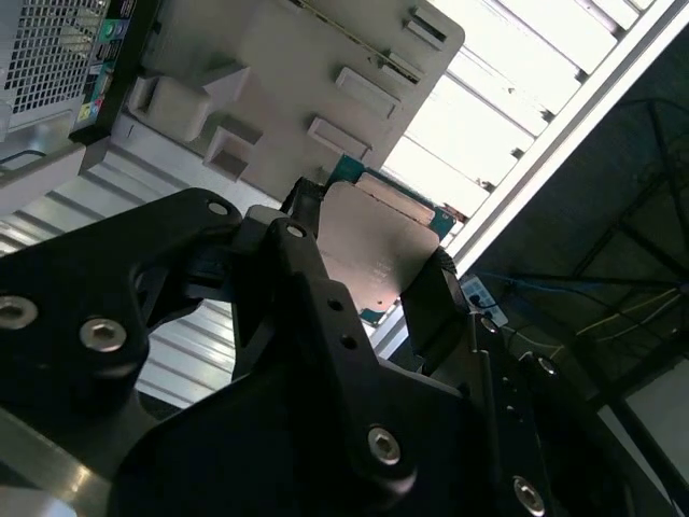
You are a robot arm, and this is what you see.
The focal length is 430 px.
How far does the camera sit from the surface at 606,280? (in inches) 46.7
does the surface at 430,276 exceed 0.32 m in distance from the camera no
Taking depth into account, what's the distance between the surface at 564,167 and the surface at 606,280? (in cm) 34.2
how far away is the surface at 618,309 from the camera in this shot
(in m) 1.424
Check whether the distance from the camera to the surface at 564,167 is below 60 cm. no
